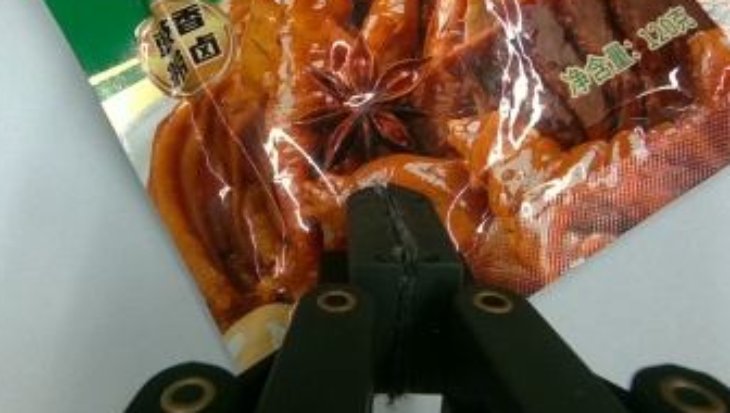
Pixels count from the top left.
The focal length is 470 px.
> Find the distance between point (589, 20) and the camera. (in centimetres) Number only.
11.9
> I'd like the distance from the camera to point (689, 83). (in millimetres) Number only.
119
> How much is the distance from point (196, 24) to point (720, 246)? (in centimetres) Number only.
14.1
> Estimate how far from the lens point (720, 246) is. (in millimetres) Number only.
121
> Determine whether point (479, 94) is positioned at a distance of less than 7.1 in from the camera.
Yes
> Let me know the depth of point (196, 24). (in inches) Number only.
4.5
